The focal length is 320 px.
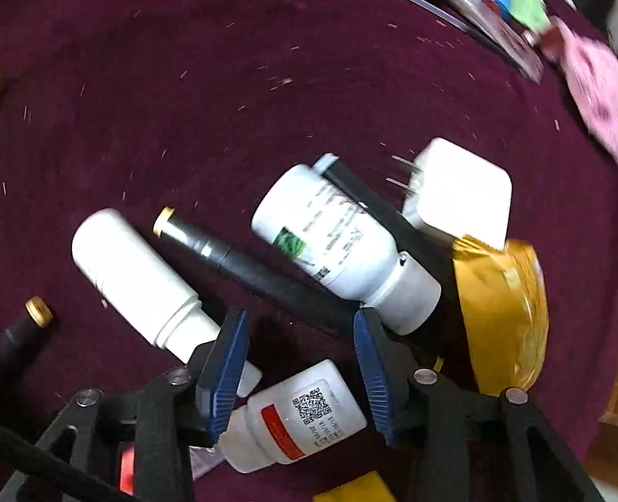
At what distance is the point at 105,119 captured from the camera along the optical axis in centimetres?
14.1

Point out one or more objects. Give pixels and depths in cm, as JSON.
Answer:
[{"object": "white bottle", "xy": [138, 274], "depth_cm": 10.8}, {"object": "small red-striped bottle", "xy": [299, 417], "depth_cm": 10.3}, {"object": "labelled bottle", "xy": [330, 236], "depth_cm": 10.8}, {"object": "yellow pouch", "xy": [506, 312], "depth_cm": 11.0}]

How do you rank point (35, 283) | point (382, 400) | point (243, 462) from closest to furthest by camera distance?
point (382, 400) < point (243, 462) < point (35, 283)

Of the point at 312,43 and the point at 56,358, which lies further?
the point at 312,43

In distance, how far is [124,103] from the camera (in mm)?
143

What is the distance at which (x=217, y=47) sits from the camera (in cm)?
15.3

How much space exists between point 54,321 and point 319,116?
17.8 centimetres

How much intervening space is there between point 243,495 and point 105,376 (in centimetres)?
9.1

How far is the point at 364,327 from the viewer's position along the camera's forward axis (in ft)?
0.34

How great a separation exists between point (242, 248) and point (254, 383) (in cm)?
5.9

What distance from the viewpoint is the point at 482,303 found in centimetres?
11.4

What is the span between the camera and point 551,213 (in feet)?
0.53

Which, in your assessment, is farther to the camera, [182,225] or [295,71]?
[295,71]

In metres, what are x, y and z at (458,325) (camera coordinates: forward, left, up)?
(0.140, -0.074, -0.037)

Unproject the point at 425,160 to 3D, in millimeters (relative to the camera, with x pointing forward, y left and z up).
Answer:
(134, -54, 41)

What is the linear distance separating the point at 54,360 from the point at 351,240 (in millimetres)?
162

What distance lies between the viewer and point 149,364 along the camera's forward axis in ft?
0.42

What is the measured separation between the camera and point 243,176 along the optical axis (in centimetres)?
14.4
